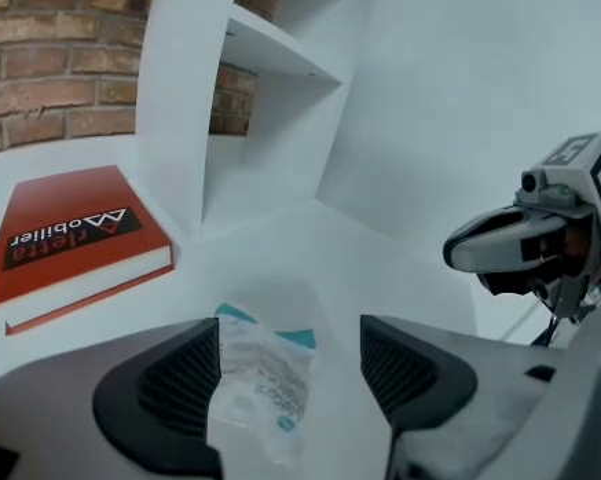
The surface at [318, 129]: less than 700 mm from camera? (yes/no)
yes
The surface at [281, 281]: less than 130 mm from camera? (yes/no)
no
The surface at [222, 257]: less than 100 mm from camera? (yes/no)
no
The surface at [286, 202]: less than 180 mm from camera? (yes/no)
no
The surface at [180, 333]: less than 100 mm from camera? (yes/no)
yes
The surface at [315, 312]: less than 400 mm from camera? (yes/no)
yes
